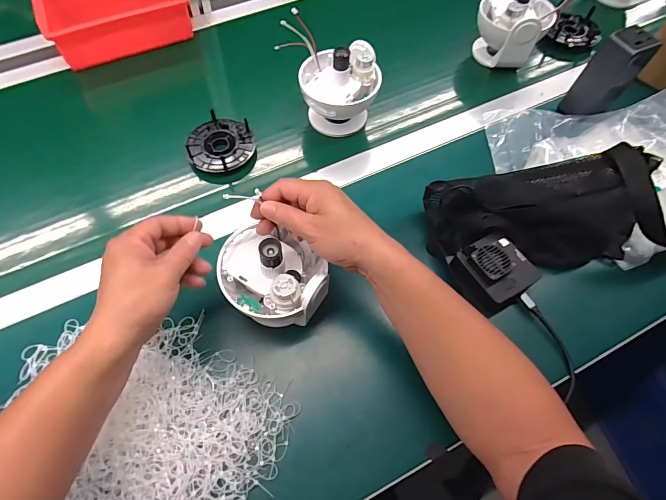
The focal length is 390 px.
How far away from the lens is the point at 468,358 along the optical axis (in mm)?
354

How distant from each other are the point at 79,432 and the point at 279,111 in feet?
2.672

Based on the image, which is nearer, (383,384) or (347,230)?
(347,230)

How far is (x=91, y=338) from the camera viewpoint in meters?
0.298

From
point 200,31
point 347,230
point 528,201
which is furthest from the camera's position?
point 200,31

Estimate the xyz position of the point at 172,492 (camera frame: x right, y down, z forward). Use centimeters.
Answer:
(-15.4, 23.3, 36.0)

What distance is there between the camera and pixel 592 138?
0.544m

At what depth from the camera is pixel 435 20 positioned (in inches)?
32.43

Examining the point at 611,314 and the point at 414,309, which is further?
the point at 611,314

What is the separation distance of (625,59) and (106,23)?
0.749 metres

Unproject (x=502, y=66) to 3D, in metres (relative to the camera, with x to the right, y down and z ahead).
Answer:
(0.274, -0.300, 0.652)

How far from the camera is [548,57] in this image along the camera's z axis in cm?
71.0

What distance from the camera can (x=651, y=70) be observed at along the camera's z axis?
0.634 metres

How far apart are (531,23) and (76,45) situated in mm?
712

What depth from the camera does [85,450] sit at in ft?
1.012

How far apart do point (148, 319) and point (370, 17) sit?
0.809 m

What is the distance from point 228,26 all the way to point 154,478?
2.543 feet

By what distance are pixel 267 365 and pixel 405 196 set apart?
297mm

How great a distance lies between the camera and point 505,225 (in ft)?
1.601

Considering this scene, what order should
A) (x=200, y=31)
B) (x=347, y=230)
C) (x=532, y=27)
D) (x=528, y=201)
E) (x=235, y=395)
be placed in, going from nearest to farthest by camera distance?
1. (x=347, y=230)
2. (x=235, y=395)
3. (x=528, y=201)
4. (x=532, y=27)
5. (x=200, y=31)

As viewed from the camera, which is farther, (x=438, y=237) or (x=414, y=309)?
(x=438, y=237)

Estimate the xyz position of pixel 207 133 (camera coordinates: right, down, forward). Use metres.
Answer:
(-0.190, -0.175, 0.571)

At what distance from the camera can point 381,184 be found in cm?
57.0
